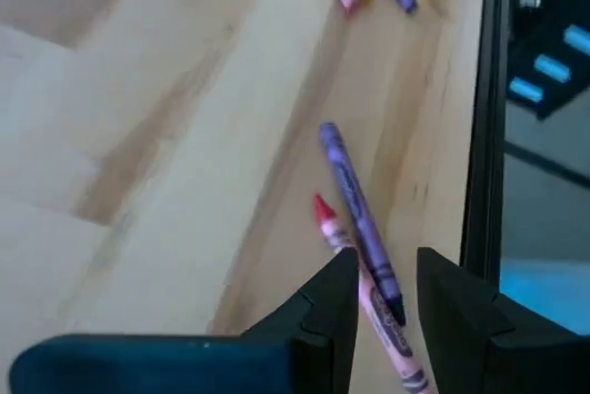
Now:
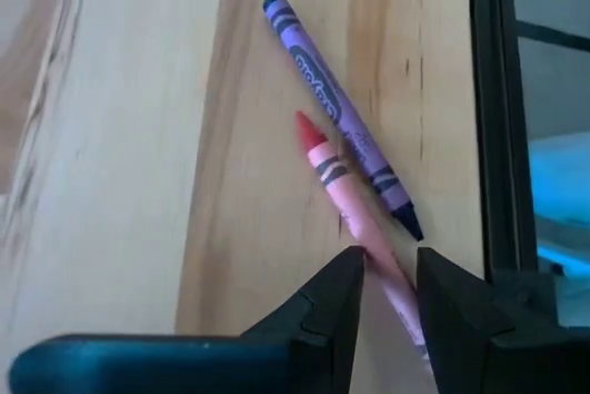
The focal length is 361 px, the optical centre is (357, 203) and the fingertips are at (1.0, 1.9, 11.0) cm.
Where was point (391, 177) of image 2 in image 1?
[389, 271]
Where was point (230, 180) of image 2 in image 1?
[266, 249]
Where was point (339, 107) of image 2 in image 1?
[360, 210]
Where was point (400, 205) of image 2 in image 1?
[392, 294]
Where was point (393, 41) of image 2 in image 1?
[409, 167]
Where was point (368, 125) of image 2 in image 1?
[379, 228]
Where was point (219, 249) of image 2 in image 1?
[246, 302]
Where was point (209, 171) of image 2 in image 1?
[253, 239]
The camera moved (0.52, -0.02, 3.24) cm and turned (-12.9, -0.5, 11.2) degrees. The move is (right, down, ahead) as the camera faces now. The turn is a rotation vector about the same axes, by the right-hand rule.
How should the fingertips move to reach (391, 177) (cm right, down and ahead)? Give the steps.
Match in image 1: (389, 271)
Lens distortion: small
Corrected for the turn = (389, 271) rotated by (12.9, 0.5, -11.2) degrees = (396, 182)
Shift in x = 396 - 391 = 5 px, too small to triangulate
Depth by eye ≈ 11.0 cm
Right of the camera = (x - centre x) · depth / focal length = (391 - 357) · 11.0 / 361 = 1.0 cm
Down from the camera = (y - centre y) · depth / focal length = (177 - 203) · 11.0 / 361 = -0.8 cm
Offset = (right, down, depth) - fingertips = (1.0, -0.8, 11.0) - (1.0, 1.9, 11.0) = (0.0, -2.7, 0.0) cm
Between the fingers? no
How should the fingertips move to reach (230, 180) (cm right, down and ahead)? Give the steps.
Match in image 1: (266, 249)
Lens distortion: small
Corrected for the turn = (266, 249) rotated by (12.9, 0.5, -11.2) degrees = (273, 184)
Shift in x = 273 - 230 = 43 px
Pixels from centre = 273 - 357 = -84 px
Depth = (focal length · move right - pixels from centre · move ahead) / shift = (361 · 0.52 - (-84) · 3.24) / 43 = (187.72 - (-272.16)) / 43 = 459.88 / 43 = 10.7 cm
Right of the camera = (x - centre x) · depth / focal length = (230 - 357) · 10.7 / 361 = -3.8 cm
Down from the camera = (y - centre y) · depth / focal length = (180 - 203) · 10.7 / 361 = -0.7 cm
Offset = (right, down, depth) - fingertips = (-3.8, -0.7, 10.7) - (1.0, 1.9, 11.0) = (-4.8, -2.6, -0.3) cm
Between the fingers? no
